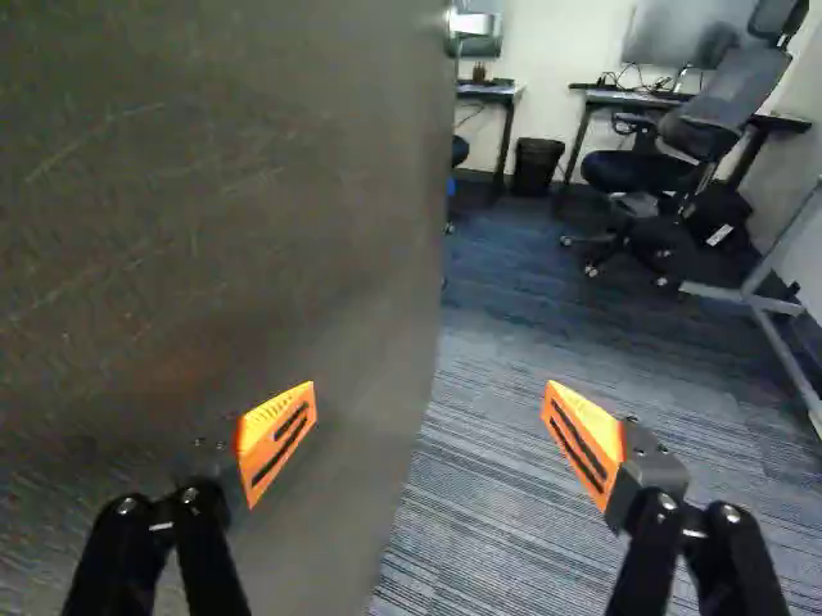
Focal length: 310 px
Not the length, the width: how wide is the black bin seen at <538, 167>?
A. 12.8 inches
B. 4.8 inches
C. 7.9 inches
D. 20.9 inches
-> A
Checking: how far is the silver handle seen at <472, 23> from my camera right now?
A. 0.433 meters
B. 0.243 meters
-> A
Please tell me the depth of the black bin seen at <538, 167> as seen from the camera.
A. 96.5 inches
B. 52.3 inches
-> A
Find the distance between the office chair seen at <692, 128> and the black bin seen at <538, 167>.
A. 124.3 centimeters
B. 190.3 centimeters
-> A
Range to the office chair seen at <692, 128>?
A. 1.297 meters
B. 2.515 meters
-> A
